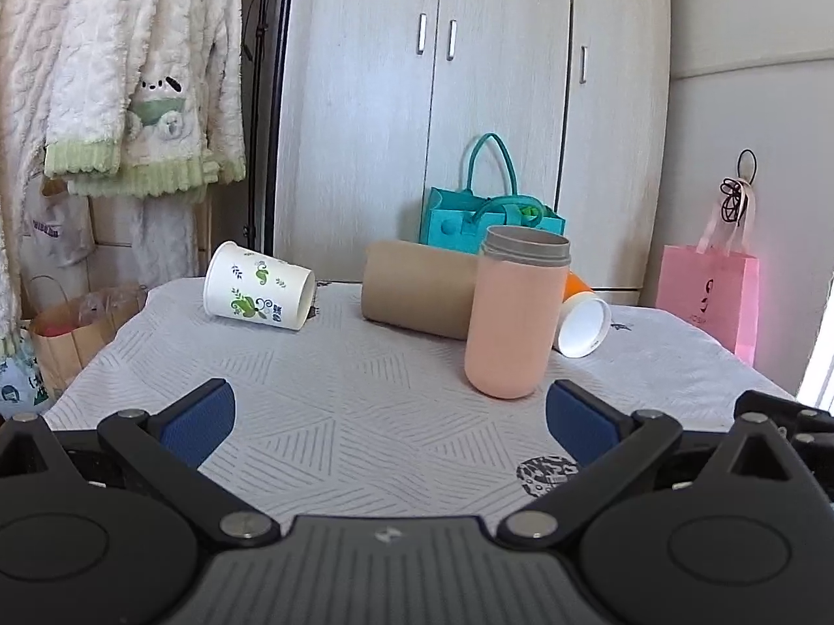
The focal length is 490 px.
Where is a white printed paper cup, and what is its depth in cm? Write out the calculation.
Pixel: (250, 286)
Edges: (250, 322), (267, 256)
Size in the image = √((267 - 250)² + (322 - 256)²) = 68 px
Real size ≈ 5.6 cm
Depth = focal length · real size / size in the image = 490 · 5.6 / 68 = 40.4 cm
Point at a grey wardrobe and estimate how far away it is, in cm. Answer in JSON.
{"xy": [461, 3], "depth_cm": 100.8}
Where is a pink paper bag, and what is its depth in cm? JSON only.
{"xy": [707, 286], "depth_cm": 93.2}
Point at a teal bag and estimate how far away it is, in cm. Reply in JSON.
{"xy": [457, 218], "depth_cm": 93.7}
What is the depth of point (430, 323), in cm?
40.4
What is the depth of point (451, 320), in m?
0.398
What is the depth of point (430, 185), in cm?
111.3
